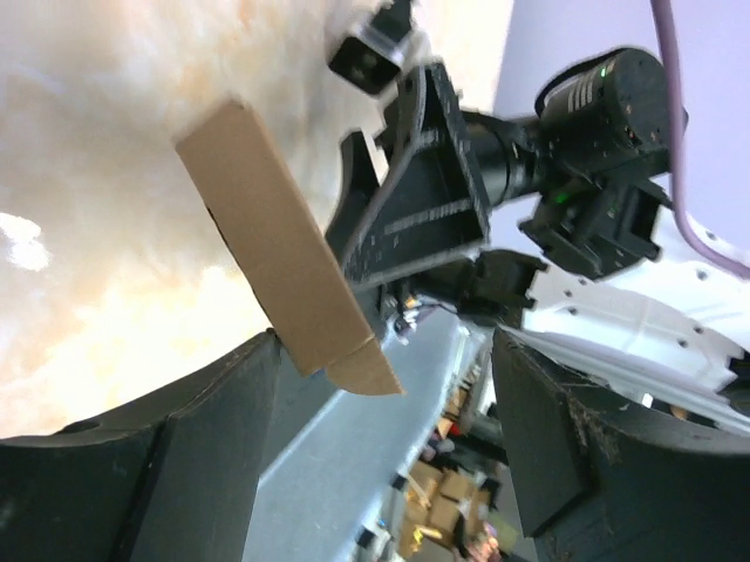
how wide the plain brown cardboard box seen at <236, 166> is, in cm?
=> 2.5 centimeters wide.
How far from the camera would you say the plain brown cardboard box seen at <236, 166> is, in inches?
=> About 4.9 inches.
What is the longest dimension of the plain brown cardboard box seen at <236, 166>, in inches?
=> 3.7 inches end to end.
